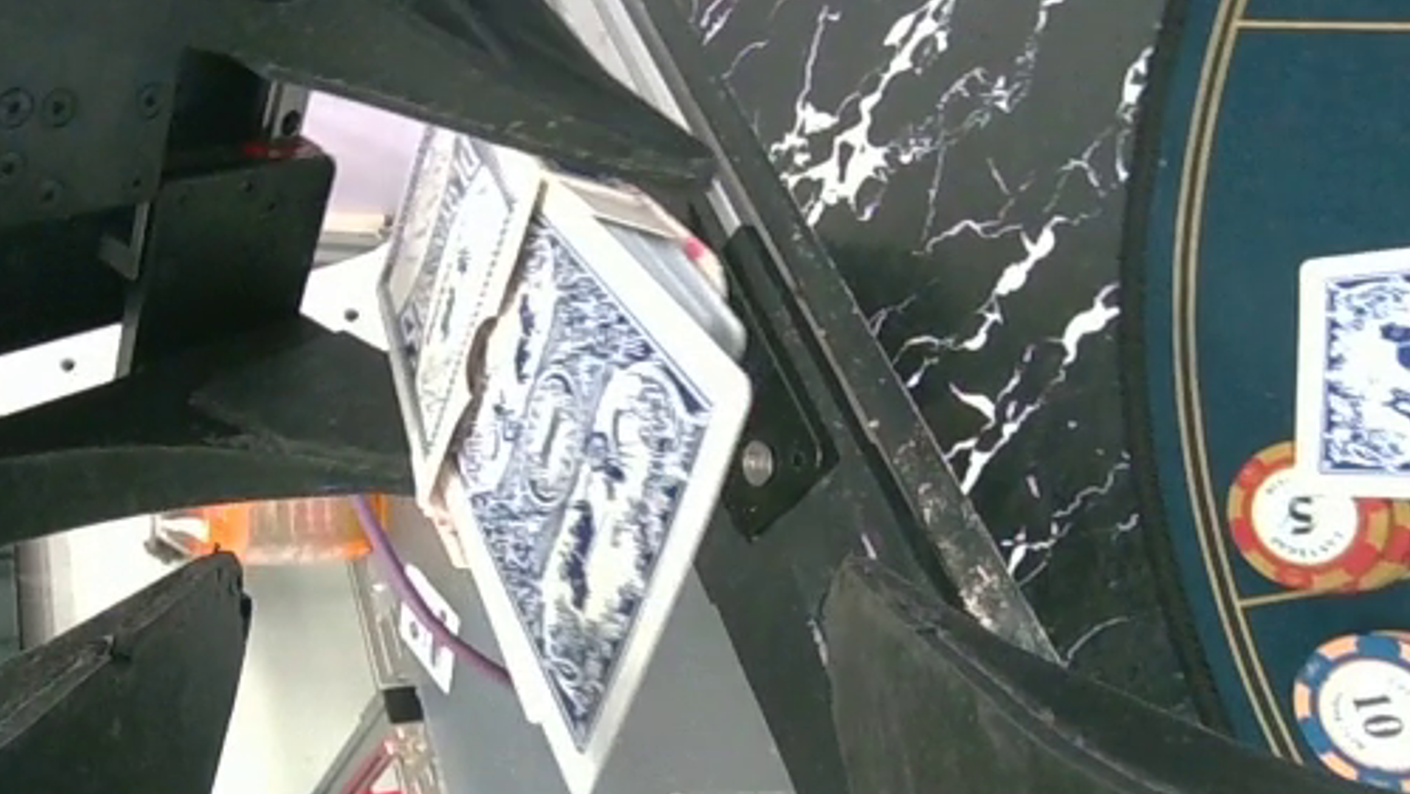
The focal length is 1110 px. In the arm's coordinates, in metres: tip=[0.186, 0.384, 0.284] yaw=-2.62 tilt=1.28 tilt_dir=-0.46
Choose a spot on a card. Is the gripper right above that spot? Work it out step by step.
Card: at (1371, 306)
Spot straight below the gripper: (582, 574)
Offset right in the image ~ -0.012 m (measured parallel to the ground, though from here the point appears right of the landing spot)
Offset up in the image ~ 0.061 m
Image right, in the arm's axes = (cos(yaw), sin(yaw)) = (cos(-2.62), sin(-2.62)) = (-0.867, -0.498)
Image up, in the arm's axes = (-sin(yaw), cos(yaw)) = (0.498, -0.867)
Move = offset right * image right + offset up * image up = -0.012 * (-0.867, -0.498) + 0.061 * (0.498, -0.867) = (0.041, -0.047) m
Goal = tip + move = (0.186, 0.384) + (0.041, -0.047) = (0.227, 0.337) m
Distance to move = sqrt(0.041**2 + (-0.047)**2) = 0.062 m
Lined up (within 0.02 m)? 0.062 >= 0.02, so no
